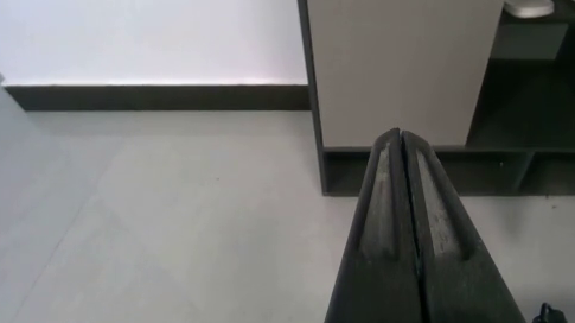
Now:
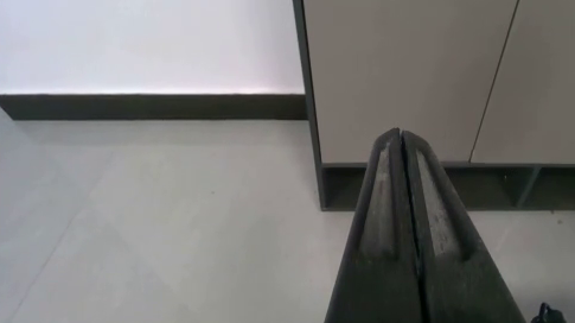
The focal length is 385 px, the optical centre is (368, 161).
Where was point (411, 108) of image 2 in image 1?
[409, 94]
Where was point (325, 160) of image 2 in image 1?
[326, 146]
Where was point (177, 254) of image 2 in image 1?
[184, 238]
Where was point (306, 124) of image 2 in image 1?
[309, 114]
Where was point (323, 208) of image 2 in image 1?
[324, 193]
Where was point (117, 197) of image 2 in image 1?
[126, 185]
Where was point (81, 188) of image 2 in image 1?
[90, 176]
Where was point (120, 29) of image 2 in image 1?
[128, 21]
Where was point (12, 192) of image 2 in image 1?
[24, 180]
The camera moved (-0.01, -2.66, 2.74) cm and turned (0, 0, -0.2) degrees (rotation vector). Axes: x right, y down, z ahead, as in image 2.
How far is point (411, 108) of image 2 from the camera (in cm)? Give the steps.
Same point in image 1: (409, 94)
Lens distortion: small
Corrected for the turn = (409, 94) rotated by (0, 0, 0.2) degrees = (409, 94)
Shift in y = 94 − 108 = -14 px
Pixels from centre = 94 − 161 = -67 px
Depth = (focal length × move down − pixels from centre × move ahead) ÷ shift = (385 × (-2.66) − (-67) × 2.74) ÷ (-14) = (-1024.1 − (-183.58)) ÷ (-14) = -840.52 ÷ (-14) = 60.0 cm
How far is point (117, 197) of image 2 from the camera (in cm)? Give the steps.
Same point in image 1: (126, 185)
Lens distortion: small
Corrected for the turn = (126, 185) rotated by (0, 0, 0.2) degrees = (126, 184)
Shift in y = 184 − 197 = -13 px
Pixels from centre = 184 − 161 = 23 px
Depth = (focal length × move down − pixels from centre × move ahead) ÷ shift = (385 × (-2.66) − 23 × 2.74) ÷ (-13) = (-1024.1 − 63.02) ÷ (-13) = -1087.12 ÷ (-13) = 83.6 cm
